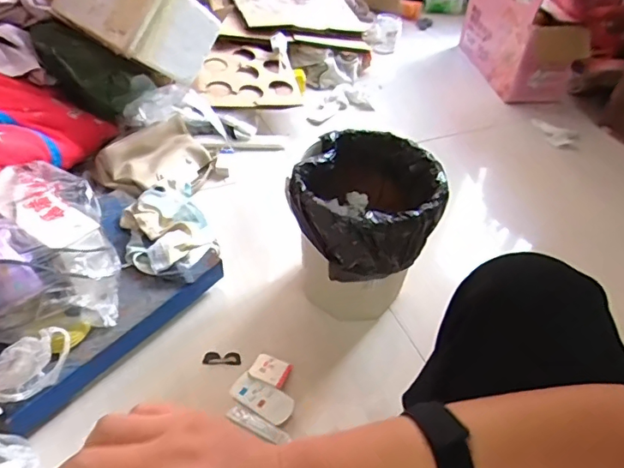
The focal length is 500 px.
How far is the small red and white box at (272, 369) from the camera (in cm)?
83.4
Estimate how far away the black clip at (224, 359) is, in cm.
85.4
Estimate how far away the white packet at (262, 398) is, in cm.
79.9
